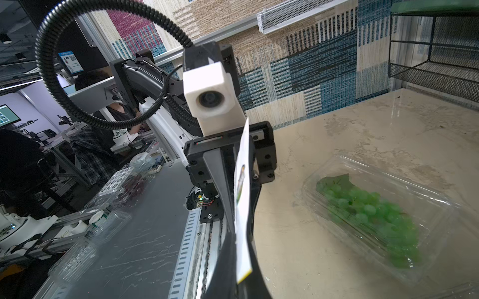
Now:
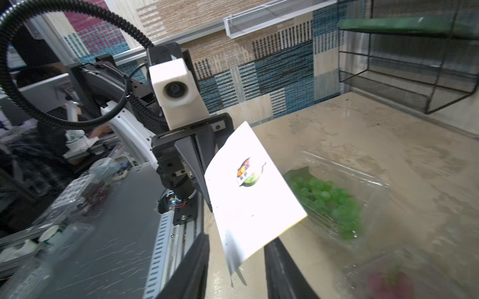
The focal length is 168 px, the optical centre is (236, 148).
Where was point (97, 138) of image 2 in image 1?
[137, 134]
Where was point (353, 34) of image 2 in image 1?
[410, 20]
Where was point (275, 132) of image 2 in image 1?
[309, 133]
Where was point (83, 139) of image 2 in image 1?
[126, 135]
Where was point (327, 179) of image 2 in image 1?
[371, 190]
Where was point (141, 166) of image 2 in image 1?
[173, 162]
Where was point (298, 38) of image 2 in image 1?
[339, 30]
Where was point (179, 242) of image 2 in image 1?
[205, 240]
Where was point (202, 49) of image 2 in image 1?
[234, 47]
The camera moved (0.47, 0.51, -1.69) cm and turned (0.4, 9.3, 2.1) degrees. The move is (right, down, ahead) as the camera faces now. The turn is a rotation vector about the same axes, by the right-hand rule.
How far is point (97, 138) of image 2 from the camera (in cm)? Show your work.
Same point in image 1: (137, 134)
Lens distortion: small
Without the rotation = (137, 134) rotated by (-0.4, -9.3, -2.1) degrees = (96, 138)
Parallax in x = 96 - 97 = -1 px, too small to triangulate
Estimated depth ≈ 122.3 cm
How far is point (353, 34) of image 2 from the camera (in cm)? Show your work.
Same point in image 1: (410, 20)
Lens distortion: small, but non-square pixels can throw off triangulation
Estimated depth ≈ 67.1 cm
